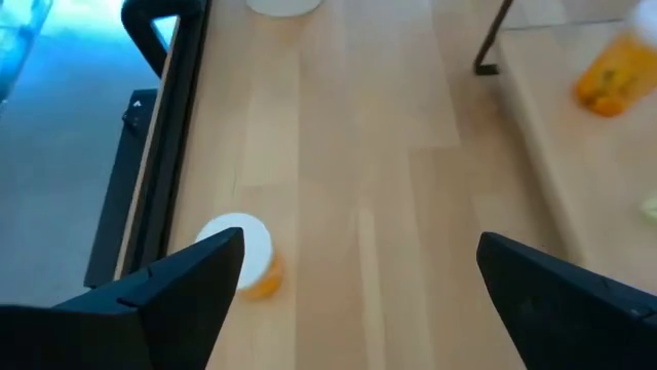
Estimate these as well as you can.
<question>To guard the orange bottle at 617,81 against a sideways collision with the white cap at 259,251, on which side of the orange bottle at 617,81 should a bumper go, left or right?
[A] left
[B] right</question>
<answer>A</answer>
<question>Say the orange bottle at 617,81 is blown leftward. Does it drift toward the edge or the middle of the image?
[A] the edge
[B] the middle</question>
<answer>B</answer>
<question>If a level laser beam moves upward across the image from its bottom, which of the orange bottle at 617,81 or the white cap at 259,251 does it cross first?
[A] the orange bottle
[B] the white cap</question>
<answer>B</answer>
